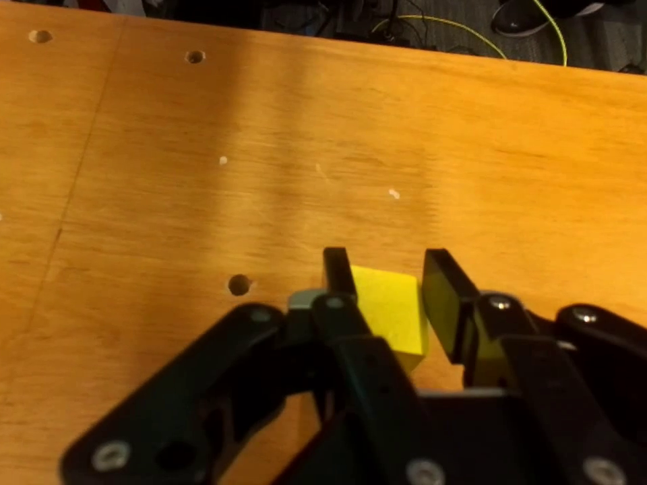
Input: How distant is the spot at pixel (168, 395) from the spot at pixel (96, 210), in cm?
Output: Looks like 16.9cm.
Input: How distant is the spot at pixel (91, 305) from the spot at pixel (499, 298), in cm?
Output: Looks like 16.8cm.
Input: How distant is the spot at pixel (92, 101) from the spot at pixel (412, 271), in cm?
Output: Looks like 19.1cm.
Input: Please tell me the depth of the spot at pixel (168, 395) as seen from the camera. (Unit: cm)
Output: 9.1cm from the camera.
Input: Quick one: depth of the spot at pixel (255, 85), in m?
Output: Somewhere near 0.280m.
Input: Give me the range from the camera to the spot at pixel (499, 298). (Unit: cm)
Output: I'd estimate 13.1cm.
